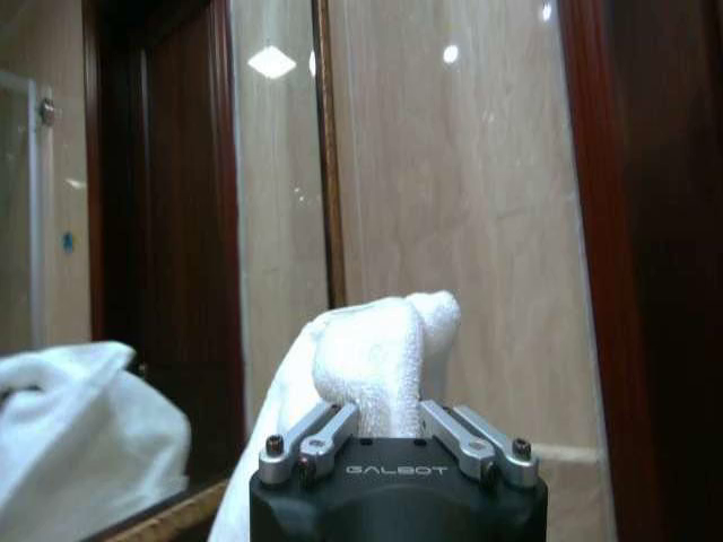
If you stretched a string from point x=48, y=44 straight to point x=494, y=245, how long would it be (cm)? 182.4 centimeters
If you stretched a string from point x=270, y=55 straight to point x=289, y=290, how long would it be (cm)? 41.8 centimeters
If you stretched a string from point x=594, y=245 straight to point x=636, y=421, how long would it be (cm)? 18.0 centimeters
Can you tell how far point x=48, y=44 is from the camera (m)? 1.449 meters
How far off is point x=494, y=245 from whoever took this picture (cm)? 60.1 centimeters
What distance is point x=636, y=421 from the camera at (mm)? 473 millimeters
